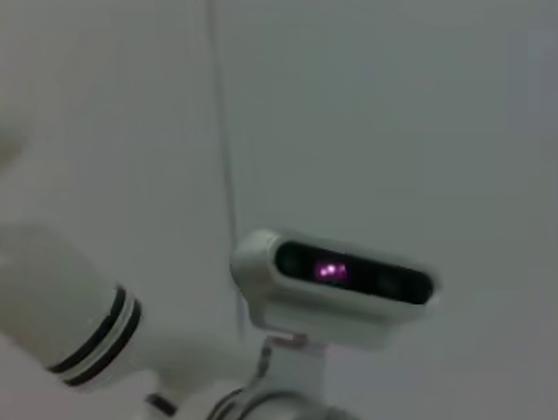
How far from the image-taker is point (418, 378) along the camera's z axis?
77.7 cm

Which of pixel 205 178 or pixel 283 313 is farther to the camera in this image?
pixel 205 178

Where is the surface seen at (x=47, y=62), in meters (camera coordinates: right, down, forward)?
(-0.167, -0.107, 0.730)

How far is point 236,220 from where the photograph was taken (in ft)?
2.477

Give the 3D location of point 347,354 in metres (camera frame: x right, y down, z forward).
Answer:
(0.054, 0.113, 0.769)

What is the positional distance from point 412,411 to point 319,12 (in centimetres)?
32.3

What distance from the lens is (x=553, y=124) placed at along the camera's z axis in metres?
0.809

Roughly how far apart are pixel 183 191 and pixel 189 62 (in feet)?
0.320

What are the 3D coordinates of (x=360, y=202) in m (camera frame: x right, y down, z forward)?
(0.064, -0.006, 0.774)

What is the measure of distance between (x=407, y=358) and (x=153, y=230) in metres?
0.224

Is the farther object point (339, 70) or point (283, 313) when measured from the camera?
point (339, 70)

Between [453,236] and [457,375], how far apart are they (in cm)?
11.1

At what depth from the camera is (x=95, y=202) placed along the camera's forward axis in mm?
734

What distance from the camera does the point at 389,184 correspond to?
2.559 feet

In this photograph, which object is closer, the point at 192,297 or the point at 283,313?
the point at 283,313

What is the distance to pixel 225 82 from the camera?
0.756 meters

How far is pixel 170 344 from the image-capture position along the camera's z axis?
44.5cm

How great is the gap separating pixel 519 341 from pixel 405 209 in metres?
0.144

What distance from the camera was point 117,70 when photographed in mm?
740

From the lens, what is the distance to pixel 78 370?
43.3cm

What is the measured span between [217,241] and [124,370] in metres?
0.315
